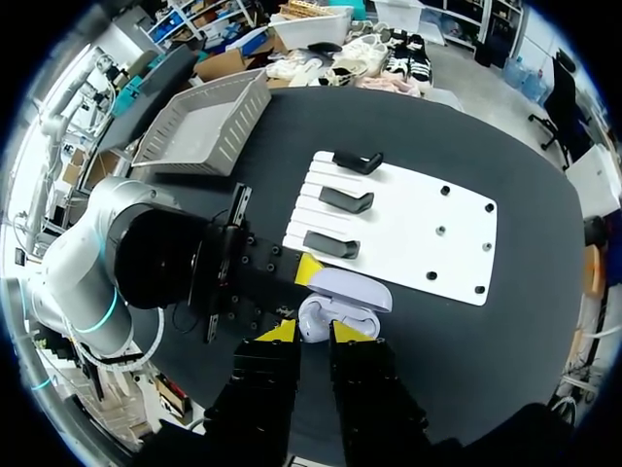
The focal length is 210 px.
What depth would a depth sensor at the camera report for the open case at (345, 291) (cm)? Leave out the unit.
10.4
Checking: how far is the surface at (401, 242) from the surface at (224, 128) (cm)? Leave out the unit.
31.6
Report the point-to-point distance between the open case at (345, 291) and the surface at (356, 122). Use cm. Leave out the unit.
31.3
Depth reading at the surface at (356, 122) (cm)? Leave out the unit.
30.3
Camera-to-surface at (275, 209) range (cm)? Leave out the unit.
30.1
